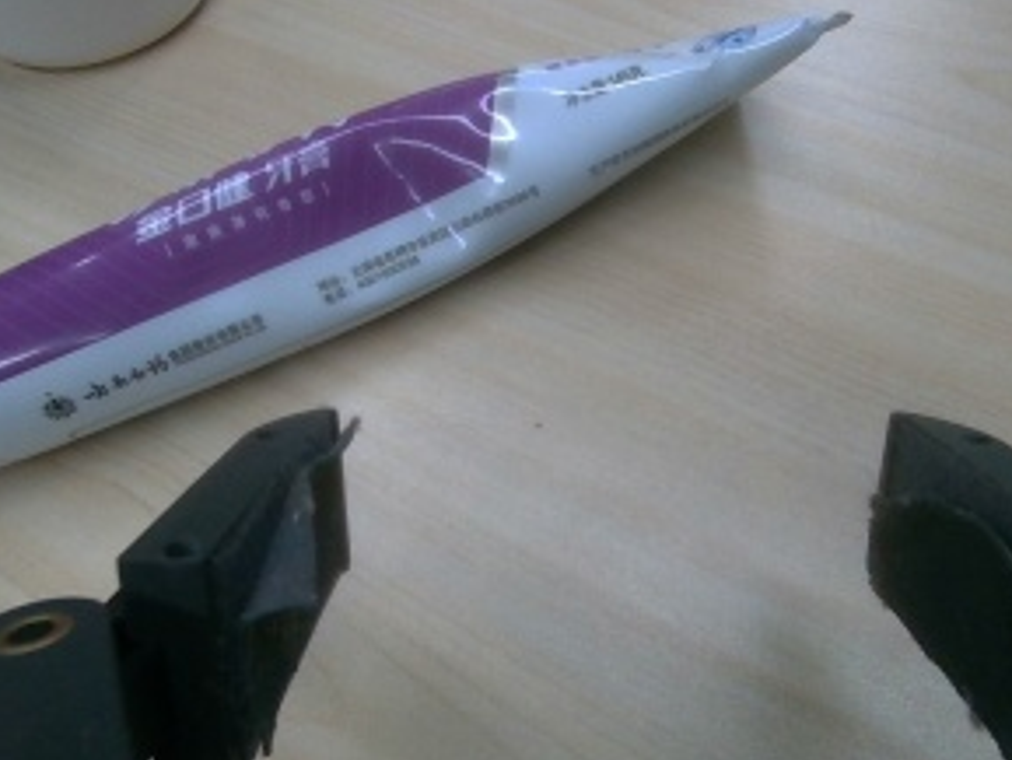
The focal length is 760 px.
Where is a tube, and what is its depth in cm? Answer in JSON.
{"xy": [341, 222], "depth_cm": 14.2}
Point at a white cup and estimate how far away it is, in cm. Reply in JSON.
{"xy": [50, 26], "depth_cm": 18.9}
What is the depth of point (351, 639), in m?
0.128
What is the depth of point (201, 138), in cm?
19.1
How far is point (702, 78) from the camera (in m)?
0.148
